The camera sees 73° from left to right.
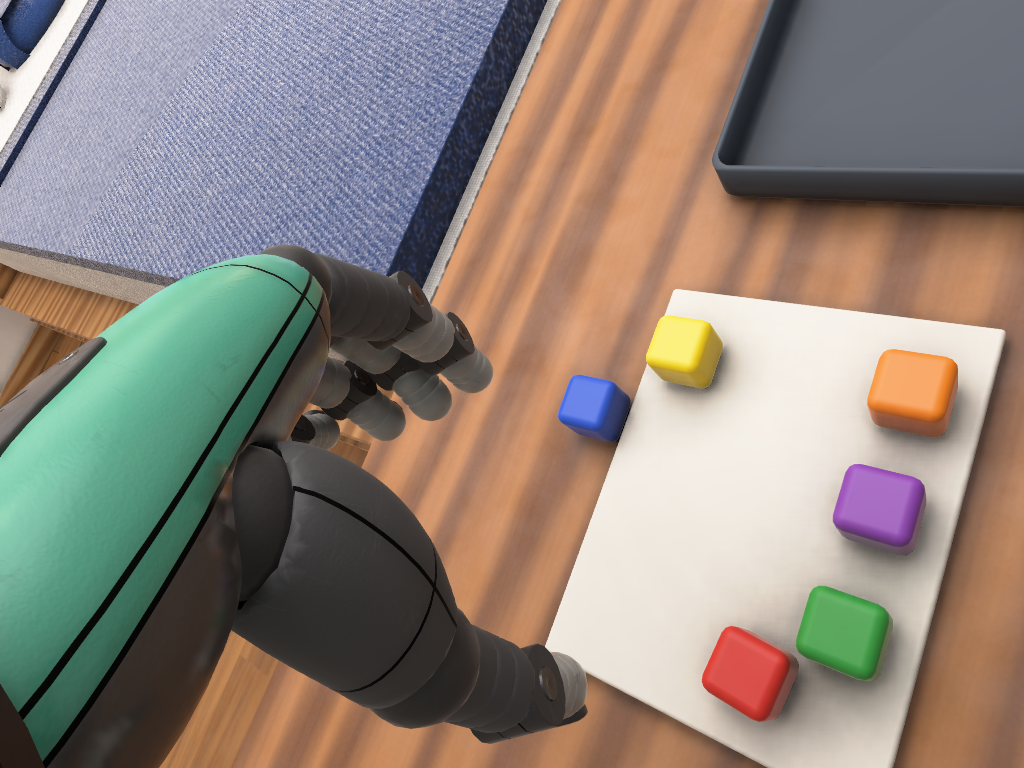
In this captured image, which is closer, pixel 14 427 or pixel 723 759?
pixel 14 427

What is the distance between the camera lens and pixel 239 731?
4.752ft

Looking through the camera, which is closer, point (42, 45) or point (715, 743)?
point (715, 743)

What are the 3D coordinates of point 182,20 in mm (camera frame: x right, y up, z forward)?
(-676, 746, 1415)

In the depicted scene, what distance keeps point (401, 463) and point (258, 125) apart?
2.808 ft

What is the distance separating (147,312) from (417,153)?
2.586 feet

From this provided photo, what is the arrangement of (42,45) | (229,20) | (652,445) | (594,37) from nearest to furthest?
(652,445), (594,37), (229,20), (42,45)

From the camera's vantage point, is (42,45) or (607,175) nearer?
(607,175)

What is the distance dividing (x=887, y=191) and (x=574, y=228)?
0.578 feet

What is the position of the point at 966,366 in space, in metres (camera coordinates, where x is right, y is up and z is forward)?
(0.190, 0.007, 0.287)

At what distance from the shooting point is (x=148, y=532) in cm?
7.7

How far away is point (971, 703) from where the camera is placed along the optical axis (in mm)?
254

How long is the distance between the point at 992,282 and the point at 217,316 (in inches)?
12.71

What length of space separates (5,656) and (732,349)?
324 millimetres

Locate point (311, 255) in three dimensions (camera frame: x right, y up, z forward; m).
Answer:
(-0.041, 0.026, 0.140)

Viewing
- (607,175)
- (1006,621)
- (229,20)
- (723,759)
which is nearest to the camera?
(1006,621)

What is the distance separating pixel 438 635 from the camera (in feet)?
0.369

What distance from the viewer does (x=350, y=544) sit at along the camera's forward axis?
0.320 ft

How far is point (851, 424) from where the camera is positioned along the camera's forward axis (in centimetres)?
30.2

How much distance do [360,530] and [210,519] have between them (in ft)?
0.071

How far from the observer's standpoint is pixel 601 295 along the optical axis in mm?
406

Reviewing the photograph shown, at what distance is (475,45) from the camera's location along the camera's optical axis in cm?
86.5

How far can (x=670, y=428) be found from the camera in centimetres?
34.5
